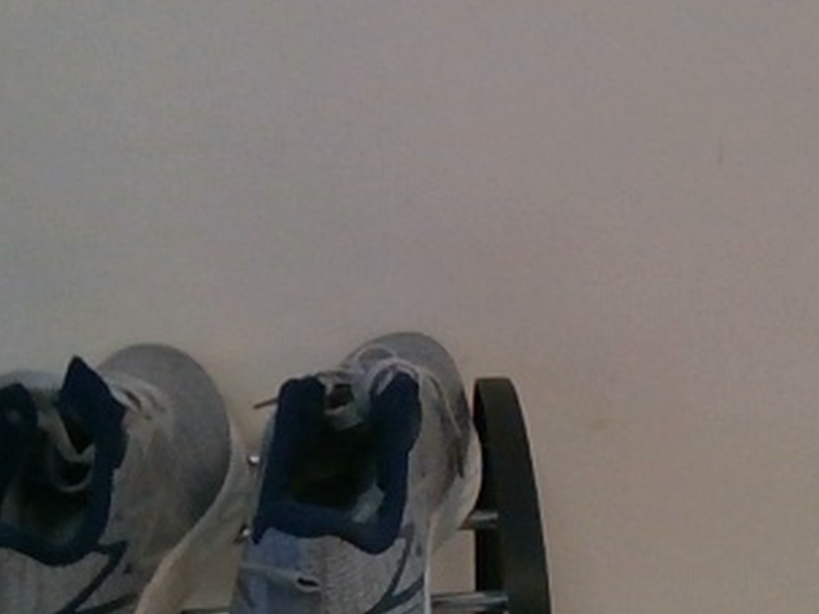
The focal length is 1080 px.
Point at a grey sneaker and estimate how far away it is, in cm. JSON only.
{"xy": [371, 469], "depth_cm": 43.5}
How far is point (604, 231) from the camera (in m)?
0.588
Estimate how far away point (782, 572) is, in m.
0.752
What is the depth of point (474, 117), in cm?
55.1
